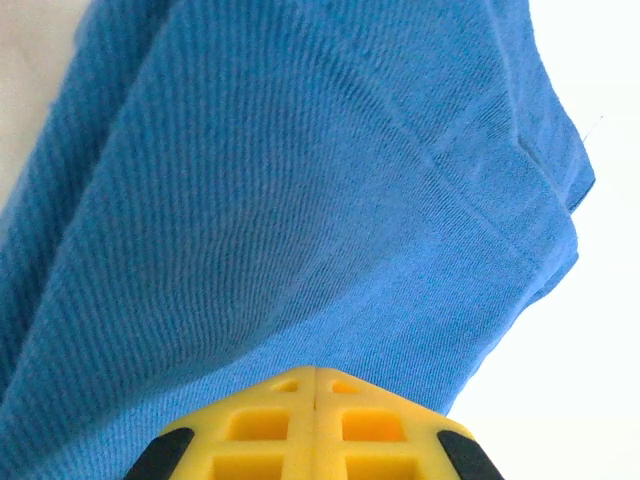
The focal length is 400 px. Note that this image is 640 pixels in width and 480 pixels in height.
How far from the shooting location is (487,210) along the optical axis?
159 mm

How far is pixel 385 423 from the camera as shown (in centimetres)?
7.3

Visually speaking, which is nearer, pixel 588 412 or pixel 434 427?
pixel 434 427

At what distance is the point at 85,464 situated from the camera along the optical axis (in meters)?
0.10

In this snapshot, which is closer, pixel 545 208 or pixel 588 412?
pixel 545 208

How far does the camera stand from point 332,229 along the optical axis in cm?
12.0

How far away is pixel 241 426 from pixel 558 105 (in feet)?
0.61

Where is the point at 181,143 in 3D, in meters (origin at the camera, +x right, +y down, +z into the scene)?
(-0.030, -0.023, 0.089)

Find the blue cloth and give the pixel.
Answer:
(300, 200)

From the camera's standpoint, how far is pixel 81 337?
0.293 feet

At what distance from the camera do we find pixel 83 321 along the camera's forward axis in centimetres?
8.9

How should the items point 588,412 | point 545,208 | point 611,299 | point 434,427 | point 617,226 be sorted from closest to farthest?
point 434,427 < point 545,208 < point 617,226 < point 611,299 < point 588,412

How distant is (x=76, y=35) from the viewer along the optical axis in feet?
0.28

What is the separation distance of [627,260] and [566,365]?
0.10 metres

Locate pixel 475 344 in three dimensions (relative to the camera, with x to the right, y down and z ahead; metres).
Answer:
(0.075, 0.047, 0.182)

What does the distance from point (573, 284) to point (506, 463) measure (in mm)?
187

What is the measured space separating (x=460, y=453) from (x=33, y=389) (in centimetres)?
8.9

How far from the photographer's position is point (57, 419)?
0.09 m
